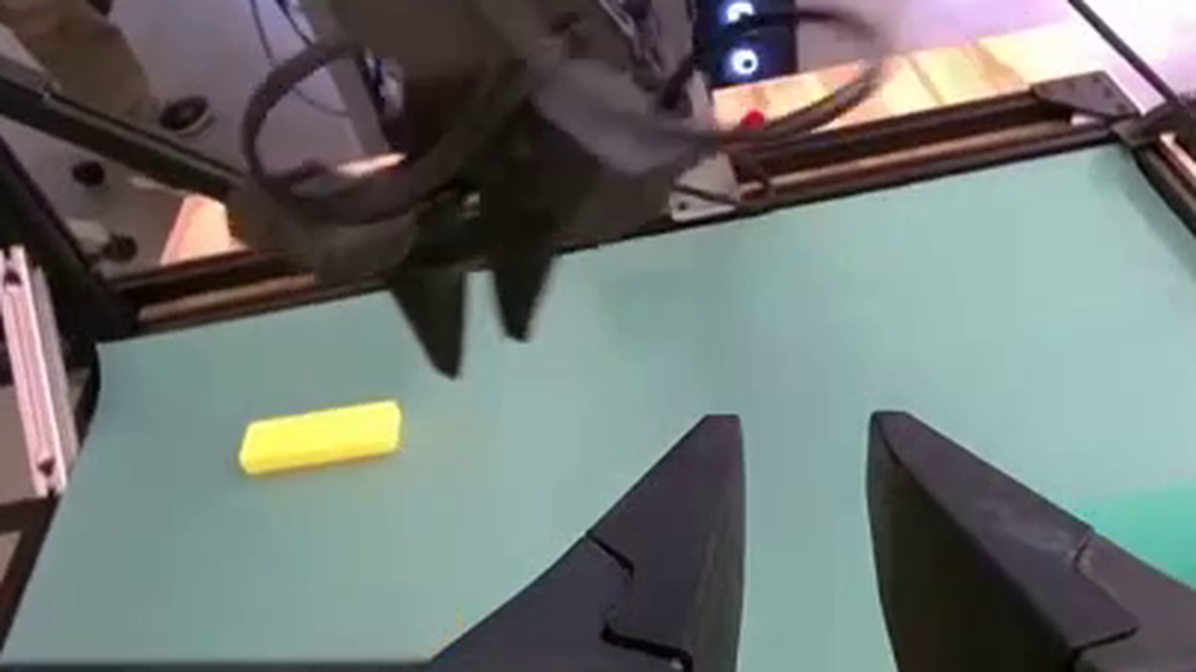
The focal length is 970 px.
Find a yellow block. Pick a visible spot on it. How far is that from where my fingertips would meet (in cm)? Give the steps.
Where the fingertips would meet: at (828, 471), depth ≈ 10.9 cm
Yellow block: at (336, 436), depth ≈ 57.5 cm
Forward = object depth − fingertip depth = 57.5 − 10.9 = 46.6 cm
Right of the fingertips ≈ -24.8 cm
Down from the fingertips ≈ 5.9 cm
Straight-line distance = √(forward² + right² + down²) = √(46.6² + (-24.8)² + 5.9²) = 53.1 cm
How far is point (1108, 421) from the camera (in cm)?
53.2
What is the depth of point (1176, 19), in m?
2.578
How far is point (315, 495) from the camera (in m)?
0.559
